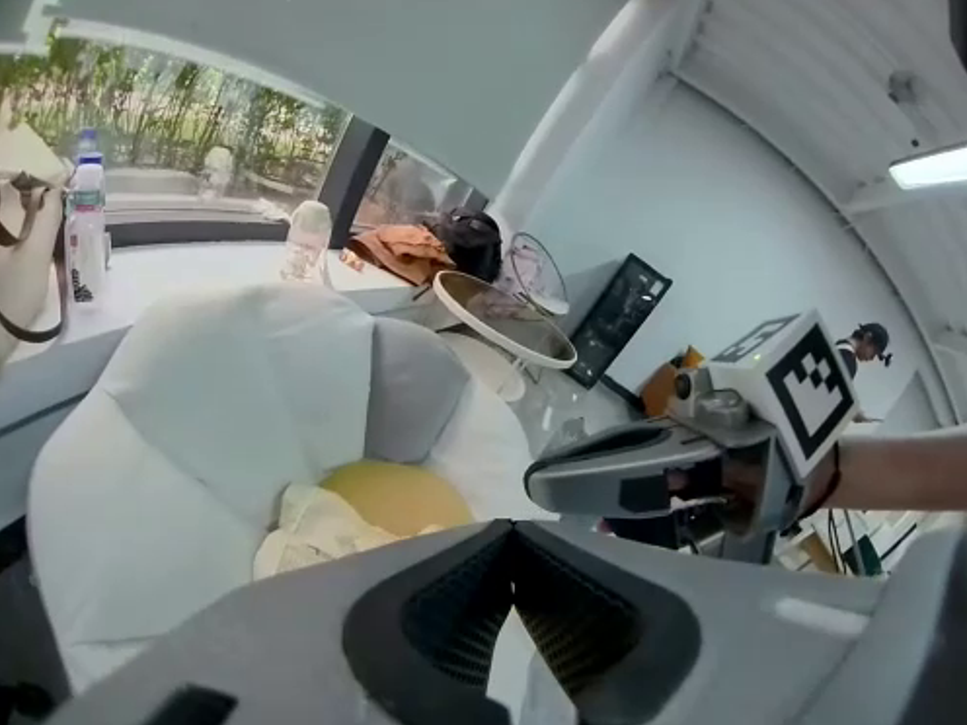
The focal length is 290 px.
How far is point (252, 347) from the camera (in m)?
0.37
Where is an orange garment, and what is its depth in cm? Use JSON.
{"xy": [408, 250], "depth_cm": 96.8}
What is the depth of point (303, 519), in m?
0.36
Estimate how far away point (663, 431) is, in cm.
17.1
